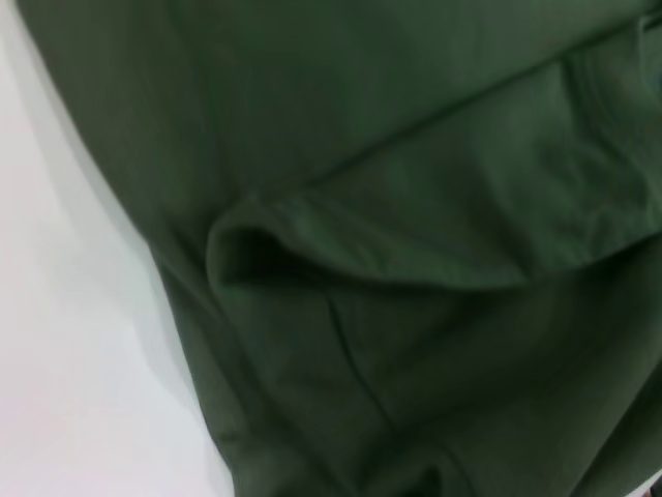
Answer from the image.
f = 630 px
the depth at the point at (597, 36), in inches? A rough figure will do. Roughly 12 inches.
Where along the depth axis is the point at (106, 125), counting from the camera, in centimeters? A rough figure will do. About 21 centimeters.
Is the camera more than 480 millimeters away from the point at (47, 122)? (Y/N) N
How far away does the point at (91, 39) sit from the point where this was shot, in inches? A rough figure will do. The camera is 8 inches from the point at (91, 39).
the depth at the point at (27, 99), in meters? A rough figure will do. I'd estimate 0.19 meters.
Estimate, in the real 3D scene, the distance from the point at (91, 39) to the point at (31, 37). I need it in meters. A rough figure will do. 0.02 meters
